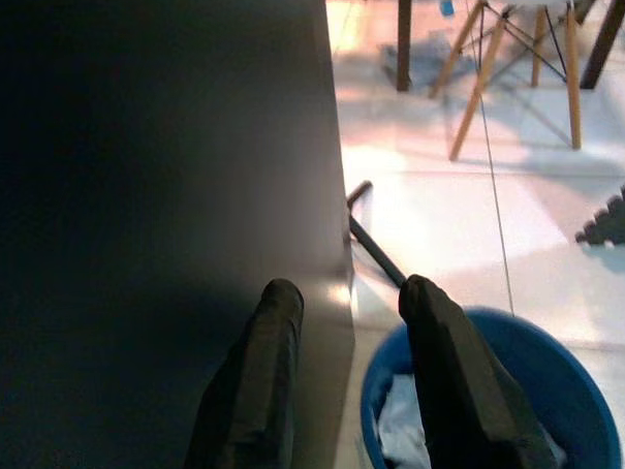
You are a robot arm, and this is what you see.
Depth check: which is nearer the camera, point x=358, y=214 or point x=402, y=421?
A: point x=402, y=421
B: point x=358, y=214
A: point x=402, y=421
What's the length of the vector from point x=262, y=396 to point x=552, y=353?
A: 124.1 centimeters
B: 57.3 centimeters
B: 57.3 centimeters
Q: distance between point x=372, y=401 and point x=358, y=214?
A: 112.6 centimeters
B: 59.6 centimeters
B: 59.6 centimeters
